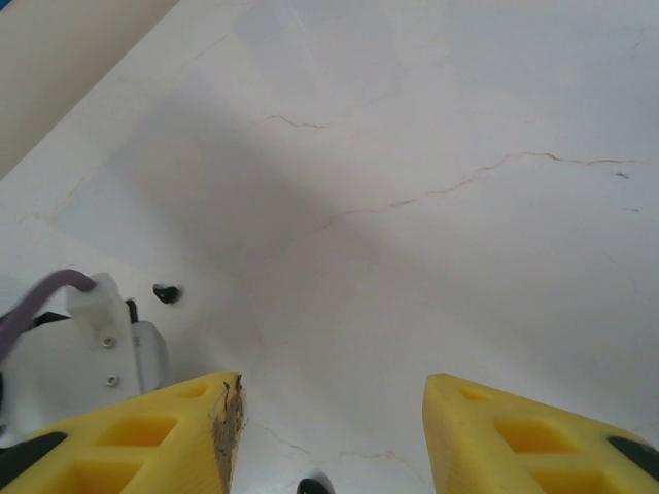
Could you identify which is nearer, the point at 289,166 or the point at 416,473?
the point at 416,473

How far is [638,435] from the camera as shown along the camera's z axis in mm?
183

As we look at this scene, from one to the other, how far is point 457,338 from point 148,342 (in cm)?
17.1

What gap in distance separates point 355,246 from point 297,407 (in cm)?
11.7

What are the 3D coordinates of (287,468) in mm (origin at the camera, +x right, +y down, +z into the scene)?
(-23, 134, 241)

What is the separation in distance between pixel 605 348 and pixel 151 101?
1.834ft

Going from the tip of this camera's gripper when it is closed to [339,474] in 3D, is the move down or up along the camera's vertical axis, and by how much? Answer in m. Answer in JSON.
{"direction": "down", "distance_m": 0.096}

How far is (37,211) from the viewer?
525 mm

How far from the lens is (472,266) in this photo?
0.829ft

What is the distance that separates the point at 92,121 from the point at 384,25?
1.446 ft

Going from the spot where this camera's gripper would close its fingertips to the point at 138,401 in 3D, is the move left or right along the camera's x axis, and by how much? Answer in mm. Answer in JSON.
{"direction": "left", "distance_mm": 36}

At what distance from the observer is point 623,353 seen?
0.655ft

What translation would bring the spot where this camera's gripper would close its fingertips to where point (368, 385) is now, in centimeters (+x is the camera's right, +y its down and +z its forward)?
(2.4, 5.1, 15.0)

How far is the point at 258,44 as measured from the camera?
1.611 feet

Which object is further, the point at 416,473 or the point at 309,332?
the point at 309,332

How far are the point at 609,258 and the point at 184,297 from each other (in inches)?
11.98

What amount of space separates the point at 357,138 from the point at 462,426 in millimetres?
304

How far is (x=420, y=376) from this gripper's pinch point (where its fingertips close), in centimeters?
15.7

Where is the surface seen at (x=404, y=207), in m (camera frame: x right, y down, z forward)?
(0.057, -0.028, 0.294)

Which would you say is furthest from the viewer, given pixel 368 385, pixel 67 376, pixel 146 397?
pixel 368 385

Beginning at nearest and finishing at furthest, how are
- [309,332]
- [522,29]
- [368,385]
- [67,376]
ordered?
[67,376], [368,385], [309,332], [522,29]

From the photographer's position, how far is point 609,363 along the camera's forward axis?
7.89 inches

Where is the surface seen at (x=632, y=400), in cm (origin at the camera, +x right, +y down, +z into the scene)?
(14.6, 7.4, 19.0)

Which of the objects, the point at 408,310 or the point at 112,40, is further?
the point at 112,40

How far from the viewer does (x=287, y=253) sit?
12.52 inches

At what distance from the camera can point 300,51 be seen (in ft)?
1.463

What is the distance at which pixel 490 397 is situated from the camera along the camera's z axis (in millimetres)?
77
